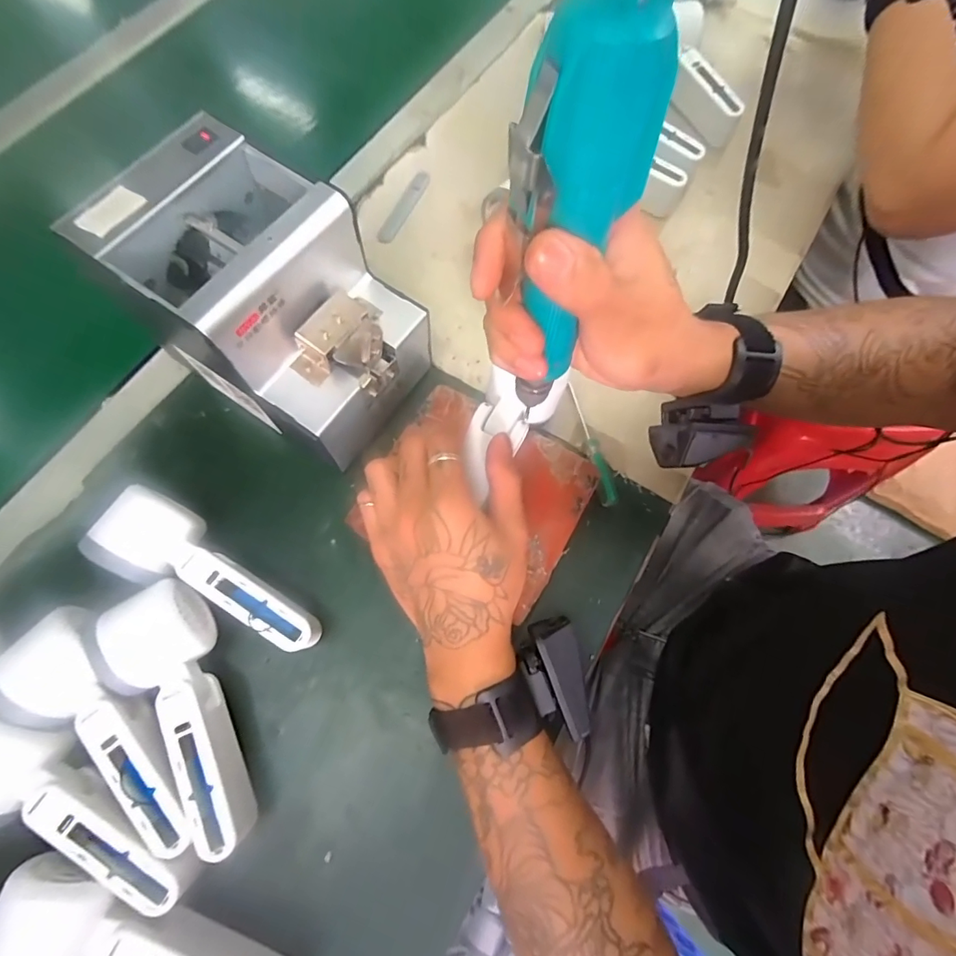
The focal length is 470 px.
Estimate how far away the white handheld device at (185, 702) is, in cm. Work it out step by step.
Edge pixels: (125, 599), (248, 834)
Actual size ≈ 16.7 cm
Size in pixels = sqrt((248 - 125)^2 + (834 - 599)^2) = 265 px
Depth = focal length * actual size / size in pixels = 470 * 16.7 / 265 = 29.6 cm
